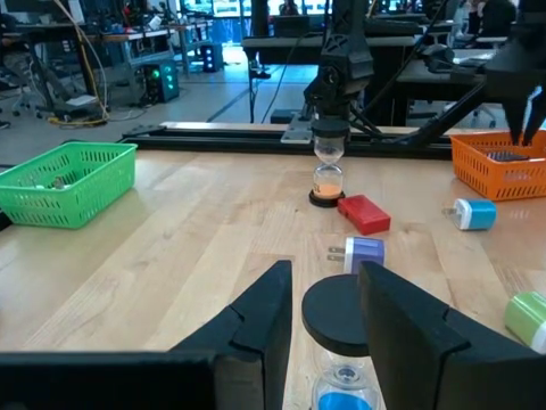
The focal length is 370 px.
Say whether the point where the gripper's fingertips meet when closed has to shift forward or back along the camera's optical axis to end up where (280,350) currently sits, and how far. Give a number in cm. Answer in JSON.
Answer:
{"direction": "back", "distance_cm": 2.9}

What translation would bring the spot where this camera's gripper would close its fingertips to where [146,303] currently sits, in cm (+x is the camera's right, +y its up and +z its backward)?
(-12.3, -6.4, -20.9)

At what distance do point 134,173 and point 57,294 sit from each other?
0.756ft

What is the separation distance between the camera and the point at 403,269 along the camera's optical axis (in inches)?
13.29

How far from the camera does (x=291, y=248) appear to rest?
37.8cm

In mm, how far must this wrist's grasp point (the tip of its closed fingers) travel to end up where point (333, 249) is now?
243

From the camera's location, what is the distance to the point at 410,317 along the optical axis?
0.070 metres

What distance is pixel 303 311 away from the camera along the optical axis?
0.536 feet

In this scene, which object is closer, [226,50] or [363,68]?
[363,68]

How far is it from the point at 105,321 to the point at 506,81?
1.452ft

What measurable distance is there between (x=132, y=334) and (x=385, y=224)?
0.264m

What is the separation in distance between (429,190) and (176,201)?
332 millimetres

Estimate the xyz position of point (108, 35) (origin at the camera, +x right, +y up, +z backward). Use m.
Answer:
(-1.564, 1.611, -3.583)

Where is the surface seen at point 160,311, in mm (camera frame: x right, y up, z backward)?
(-92, -88, -308)

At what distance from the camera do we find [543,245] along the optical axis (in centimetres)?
35.7

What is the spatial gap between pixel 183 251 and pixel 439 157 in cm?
41.5

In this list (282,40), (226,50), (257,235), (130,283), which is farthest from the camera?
(226,50)

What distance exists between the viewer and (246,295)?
81mm

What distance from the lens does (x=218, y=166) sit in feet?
1.922

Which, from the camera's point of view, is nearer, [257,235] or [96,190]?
[257,235]

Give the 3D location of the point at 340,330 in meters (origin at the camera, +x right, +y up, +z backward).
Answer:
(0.028, -0.053, -0.152)

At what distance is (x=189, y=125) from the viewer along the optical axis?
77.9 centimetres

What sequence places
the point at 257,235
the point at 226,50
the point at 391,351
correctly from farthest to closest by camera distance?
1. the point at 226,50
2. the point at 257,235
3. the point at 391,351

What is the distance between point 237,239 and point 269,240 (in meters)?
0.035

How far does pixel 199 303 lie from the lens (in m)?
0.314

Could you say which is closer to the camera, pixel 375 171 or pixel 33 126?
pixel 375 171

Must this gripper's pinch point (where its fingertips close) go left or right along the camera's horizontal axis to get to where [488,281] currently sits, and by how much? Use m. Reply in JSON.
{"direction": "right", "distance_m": 0.175}
